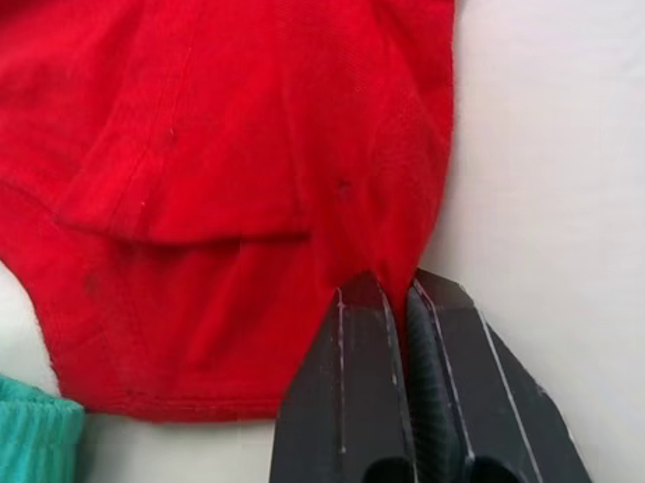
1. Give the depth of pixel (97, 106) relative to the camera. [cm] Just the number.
14
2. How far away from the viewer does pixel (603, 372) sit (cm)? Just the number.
9
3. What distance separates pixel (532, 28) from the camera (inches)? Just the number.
4
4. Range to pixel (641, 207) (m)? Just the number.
0.09
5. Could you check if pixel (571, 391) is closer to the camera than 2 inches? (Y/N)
N
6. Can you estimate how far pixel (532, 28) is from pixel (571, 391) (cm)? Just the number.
7
